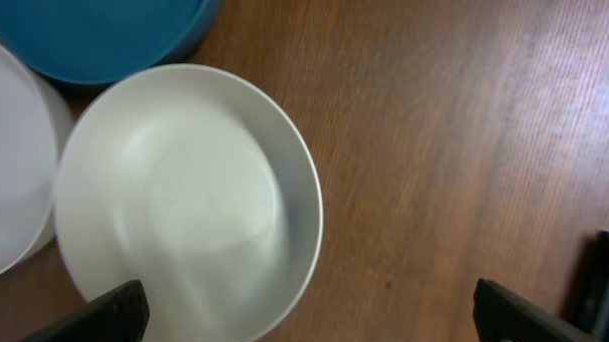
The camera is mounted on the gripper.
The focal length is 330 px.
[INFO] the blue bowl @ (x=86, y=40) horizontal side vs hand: Left
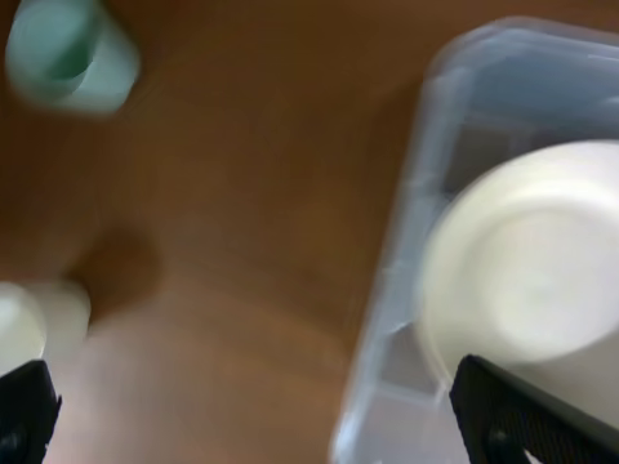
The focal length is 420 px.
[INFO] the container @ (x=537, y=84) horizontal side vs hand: Right
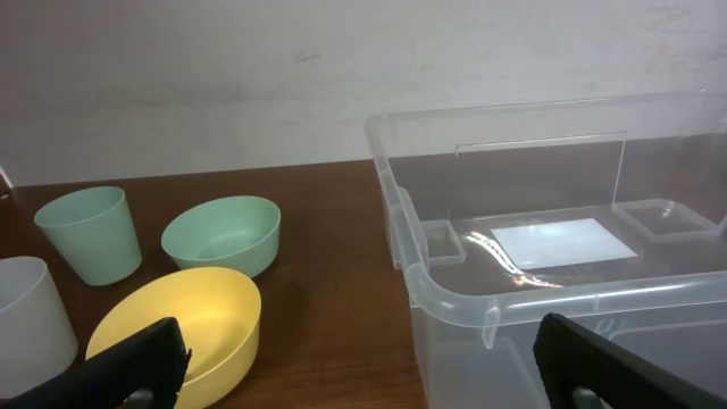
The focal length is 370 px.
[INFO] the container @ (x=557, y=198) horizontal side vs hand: Right
